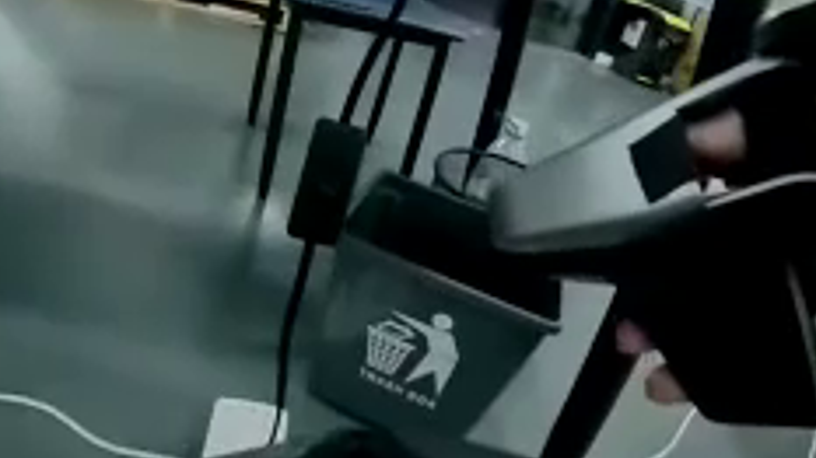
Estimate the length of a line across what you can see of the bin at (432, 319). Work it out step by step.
Real size ~ 22.3 cm
Edges: (335, 283), (531, 348)
Size in the image = sqrt((531 - 335)**2 + (348 - 283)**2) = 206 px
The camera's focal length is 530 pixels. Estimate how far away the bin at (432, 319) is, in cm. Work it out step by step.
Distance from the camera = focal length * real size / size in the image = 530 * 22.3 / 206 = 57.4 cm
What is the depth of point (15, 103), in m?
1.170
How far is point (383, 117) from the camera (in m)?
1.667
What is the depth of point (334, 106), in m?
1.609
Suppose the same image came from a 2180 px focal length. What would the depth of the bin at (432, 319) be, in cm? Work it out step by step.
Distance from the camera = focal length * real size / size in the image = 2180 * 22.3 / 206 = 236.0 cm
